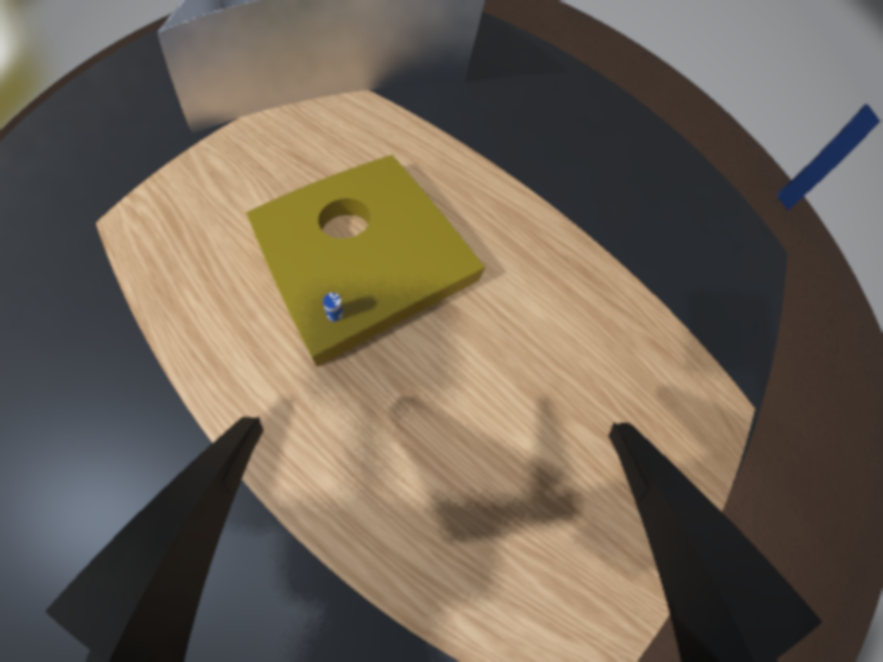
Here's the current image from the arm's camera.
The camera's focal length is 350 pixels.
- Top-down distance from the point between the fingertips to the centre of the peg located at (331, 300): 62 mm
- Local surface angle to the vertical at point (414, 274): 90 degrees
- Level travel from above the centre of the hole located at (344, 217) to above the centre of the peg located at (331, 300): 51 mm
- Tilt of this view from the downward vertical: 24 degrees
